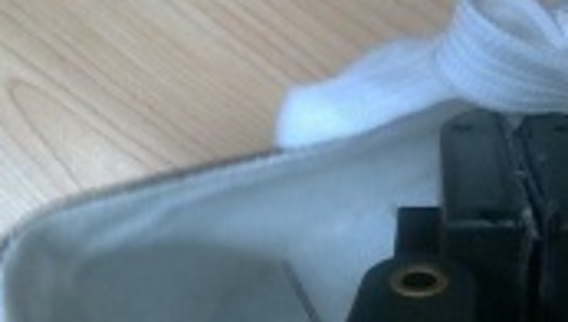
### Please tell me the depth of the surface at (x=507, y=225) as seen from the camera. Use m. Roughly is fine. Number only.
0.08

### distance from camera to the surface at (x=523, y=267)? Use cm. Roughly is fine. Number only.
8

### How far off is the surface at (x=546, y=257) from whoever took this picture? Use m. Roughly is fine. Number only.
0.08

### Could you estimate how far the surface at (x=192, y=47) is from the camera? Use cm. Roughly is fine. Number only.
23

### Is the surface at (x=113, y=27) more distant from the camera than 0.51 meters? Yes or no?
No.

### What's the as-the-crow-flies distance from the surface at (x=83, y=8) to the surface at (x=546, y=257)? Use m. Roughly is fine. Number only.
0.20

